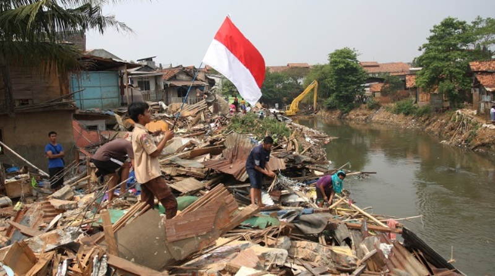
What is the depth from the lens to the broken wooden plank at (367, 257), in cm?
516.0
